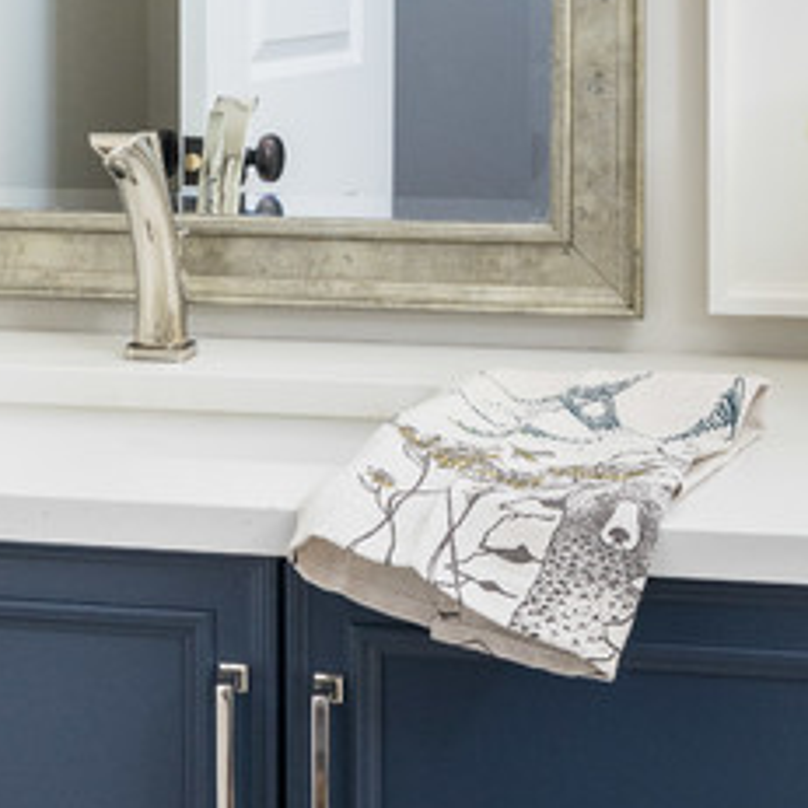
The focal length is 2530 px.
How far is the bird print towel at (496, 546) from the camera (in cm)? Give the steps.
Opposite edges: (291, 561), (761, 386)
Real size ≈ 28.1 cm
Size in the image = √((761 - 291)² + (561 - 386)²) = 502 px
Depth = focal length · real size / size in the image = 2530 · 28.1 / 502 = 141.6 cm
